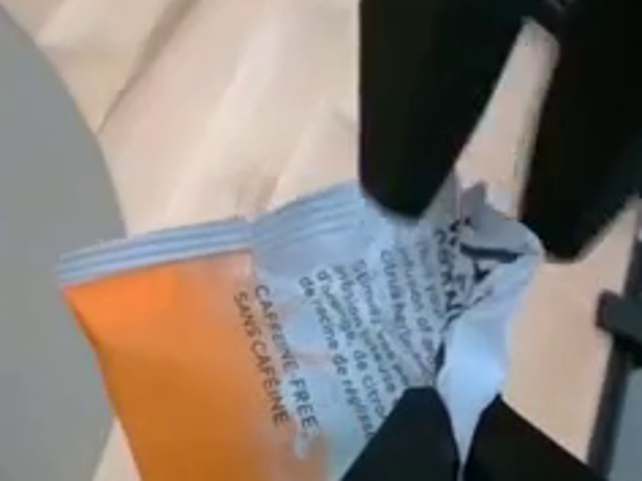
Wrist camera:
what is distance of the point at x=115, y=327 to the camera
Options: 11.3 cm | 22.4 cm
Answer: 11.3 cm
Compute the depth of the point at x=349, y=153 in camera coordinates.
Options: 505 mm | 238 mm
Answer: 505 mm
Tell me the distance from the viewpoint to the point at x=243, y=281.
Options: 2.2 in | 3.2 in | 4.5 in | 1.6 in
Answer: 4.5 in
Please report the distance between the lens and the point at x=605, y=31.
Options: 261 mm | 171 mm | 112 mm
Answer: 112 mm
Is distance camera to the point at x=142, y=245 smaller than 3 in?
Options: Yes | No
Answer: No
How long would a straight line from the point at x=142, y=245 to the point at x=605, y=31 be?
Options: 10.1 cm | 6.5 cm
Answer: 6.5 cm
